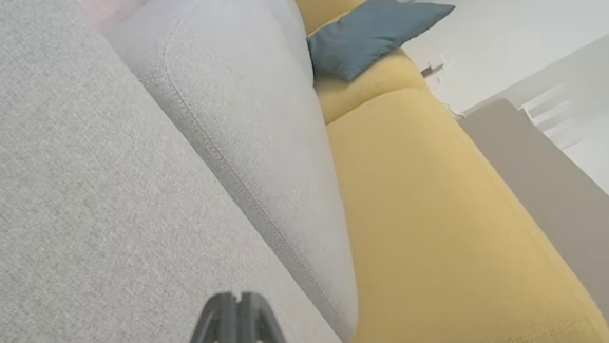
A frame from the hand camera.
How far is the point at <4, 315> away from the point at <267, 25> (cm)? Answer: 124.1 cm
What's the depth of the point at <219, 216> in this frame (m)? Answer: 0.419 m
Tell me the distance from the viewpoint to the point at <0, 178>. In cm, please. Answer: 21.6 cm
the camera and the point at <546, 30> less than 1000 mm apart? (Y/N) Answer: N
